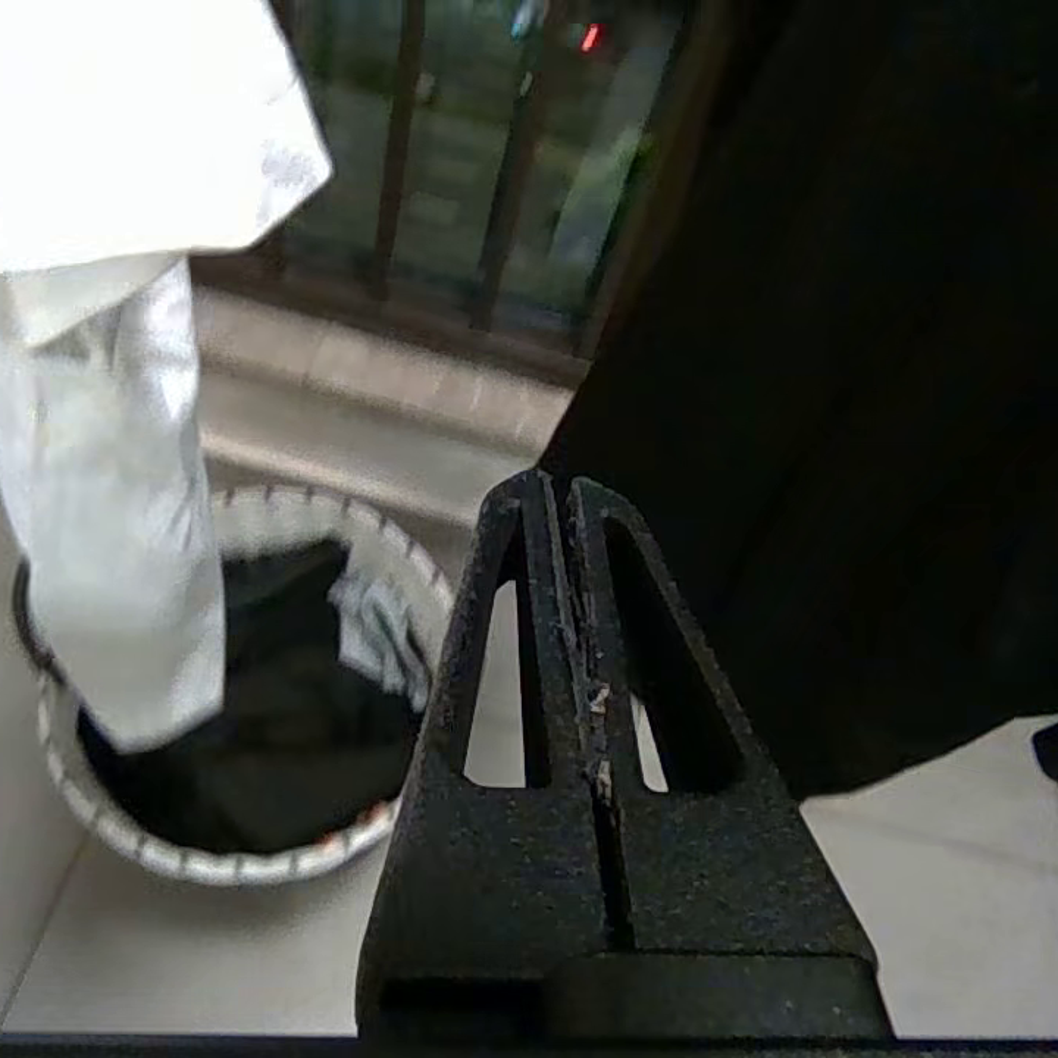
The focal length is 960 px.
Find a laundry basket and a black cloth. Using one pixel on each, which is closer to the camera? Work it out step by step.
Laundry basket: pixel (279, 516), depth ≈ 93.7 cm
Black cloth: pixel (287, 766), depth ≈ 79.6 cm
Comparison: 79.6 < 93.7
Answer: black cloth
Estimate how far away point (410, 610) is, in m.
0.934
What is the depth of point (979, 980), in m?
1.098
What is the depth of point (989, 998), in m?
1.088
